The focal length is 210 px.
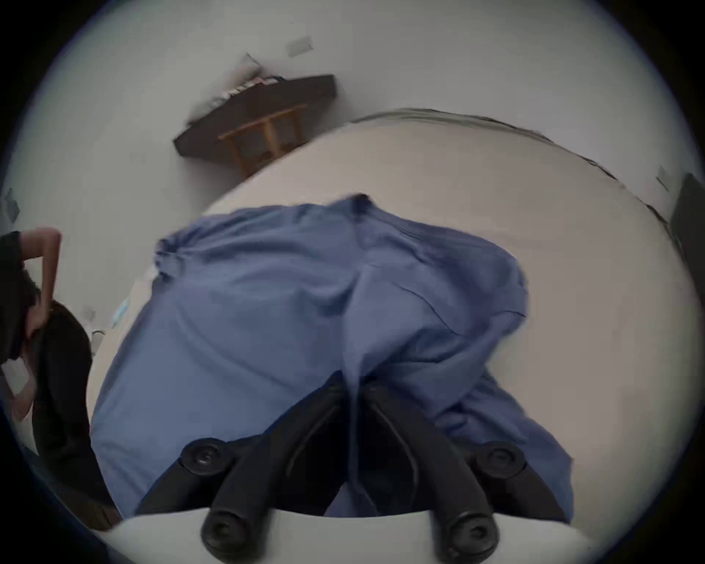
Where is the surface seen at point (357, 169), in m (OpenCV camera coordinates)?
(0.008, -0.185, 0.310)

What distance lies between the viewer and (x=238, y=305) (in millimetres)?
160

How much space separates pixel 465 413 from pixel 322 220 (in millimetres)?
203

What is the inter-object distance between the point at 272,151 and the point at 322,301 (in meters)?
0.813

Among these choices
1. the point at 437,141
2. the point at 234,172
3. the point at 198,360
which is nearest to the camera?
the point at 198,360

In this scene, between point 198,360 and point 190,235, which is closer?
point 198,360

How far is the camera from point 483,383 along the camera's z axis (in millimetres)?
99

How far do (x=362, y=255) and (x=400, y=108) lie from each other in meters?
1.090

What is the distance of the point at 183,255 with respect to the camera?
0.232 metres

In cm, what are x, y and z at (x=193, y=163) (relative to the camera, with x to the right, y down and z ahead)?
(-111.0, -83.2, 102.2)

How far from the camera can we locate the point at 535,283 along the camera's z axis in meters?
0.136

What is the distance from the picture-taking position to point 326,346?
0.131 metres

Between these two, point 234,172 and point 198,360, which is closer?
point 198,360

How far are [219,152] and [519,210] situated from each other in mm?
1770

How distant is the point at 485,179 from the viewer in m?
0.253

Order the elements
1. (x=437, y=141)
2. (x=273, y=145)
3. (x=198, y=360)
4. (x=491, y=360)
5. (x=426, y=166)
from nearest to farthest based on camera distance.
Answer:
(x=491, y=360) → (x=198, y=360) → (x=426, y=166) → (x=437, y=141) → (x=273, y=145)

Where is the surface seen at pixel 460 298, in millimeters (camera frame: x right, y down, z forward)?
(71, 10, 126)

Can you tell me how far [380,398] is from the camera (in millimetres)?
75

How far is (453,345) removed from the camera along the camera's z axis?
0.106m

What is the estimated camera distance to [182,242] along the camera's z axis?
24.8cm

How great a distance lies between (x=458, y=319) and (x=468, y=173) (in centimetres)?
27.0

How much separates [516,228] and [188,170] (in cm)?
171.7
